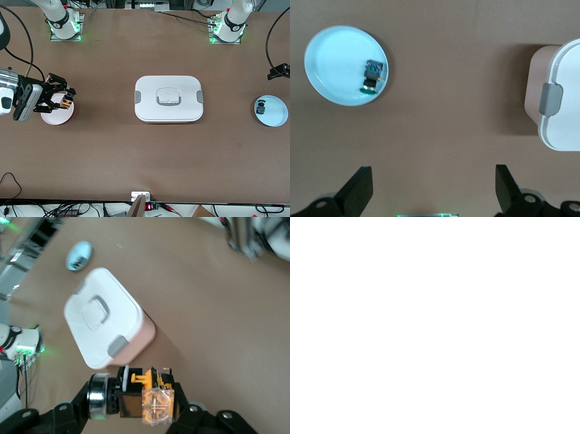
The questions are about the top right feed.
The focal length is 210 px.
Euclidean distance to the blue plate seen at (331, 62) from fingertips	44.0 centimeters
